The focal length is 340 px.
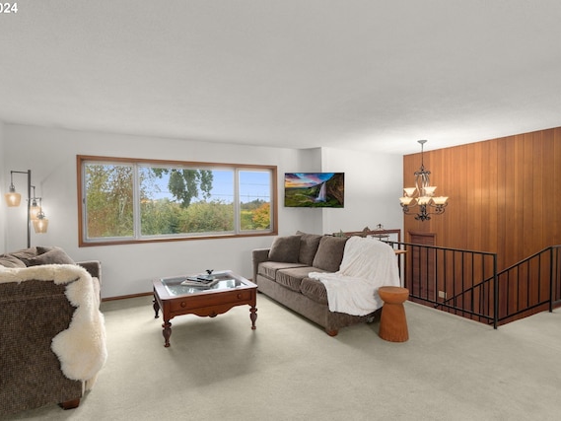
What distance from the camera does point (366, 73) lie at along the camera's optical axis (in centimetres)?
274

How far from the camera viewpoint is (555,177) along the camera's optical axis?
183 inches

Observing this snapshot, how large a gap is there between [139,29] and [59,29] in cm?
48

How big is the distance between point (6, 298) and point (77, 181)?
9.74 feet

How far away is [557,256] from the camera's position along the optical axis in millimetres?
4578

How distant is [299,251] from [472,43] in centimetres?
348

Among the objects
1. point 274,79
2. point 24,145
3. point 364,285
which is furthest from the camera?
point 24,145

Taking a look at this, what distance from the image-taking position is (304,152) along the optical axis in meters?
6.30

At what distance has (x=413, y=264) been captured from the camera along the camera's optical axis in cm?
674

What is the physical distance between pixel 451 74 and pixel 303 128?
220 cm

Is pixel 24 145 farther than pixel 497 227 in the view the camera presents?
No

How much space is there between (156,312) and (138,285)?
3.83 ft

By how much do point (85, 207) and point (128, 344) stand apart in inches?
94.3

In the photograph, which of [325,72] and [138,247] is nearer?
[325,72]

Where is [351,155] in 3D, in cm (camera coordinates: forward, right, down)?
(646, 138, -107)

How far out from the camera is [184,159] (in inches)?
209

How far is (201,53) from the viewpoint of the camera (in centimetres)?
238

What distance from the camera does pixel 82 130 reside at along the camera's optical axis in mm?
4668

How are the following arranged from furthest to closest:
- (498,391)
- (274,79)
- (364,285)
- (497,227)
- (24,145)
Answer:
(497,227) > (24,145) > (364,285) > (274,79) > (498,391)

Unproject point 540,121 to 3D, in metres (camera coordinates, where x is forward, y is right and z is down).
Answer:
(4.25, 3.36, -1.14)

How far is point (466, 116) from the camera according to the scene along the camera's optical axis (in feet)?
13.2

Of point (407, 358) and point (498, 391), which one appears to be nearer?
point (498, 391)

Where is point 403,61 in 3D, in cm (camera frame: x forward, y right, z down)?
(251, 93, -112)
